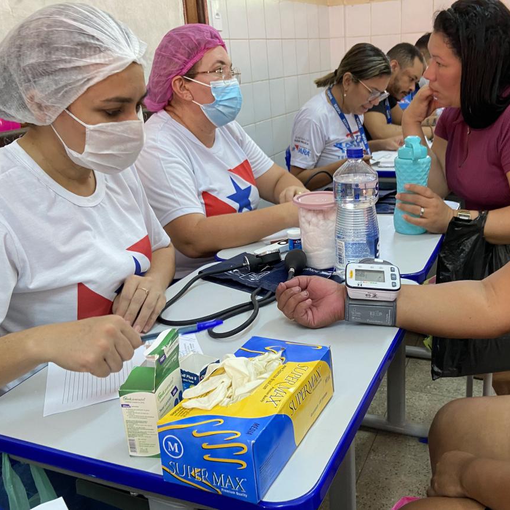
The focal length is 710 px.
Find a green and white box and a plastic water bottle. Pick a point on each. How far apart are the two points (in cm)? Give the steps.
Green and white box: at (150, 394), depth ~ 95.3 cm
Plastic water bottle: at (356, 211), depth ~ 137.9 cm
Difference across the image ~ 40.8 cm
Depth difference = 137.9 - 95.3 = 42.6 cm
Distance = sqrt(difference across the image**2 + depth difference**2) = sqrt(40.8**2 + 42.6**2) = 59.0 cm
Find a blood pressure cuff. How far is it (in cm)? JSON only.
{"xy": [262, 275], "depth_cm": 143.7}
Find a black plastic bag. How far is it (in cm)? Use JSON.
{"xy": [474, 266], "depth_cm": 166.6}
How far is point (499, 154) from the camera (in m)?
1.695
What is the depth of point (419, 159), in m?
1.633
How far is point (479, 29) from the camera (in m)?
1.671
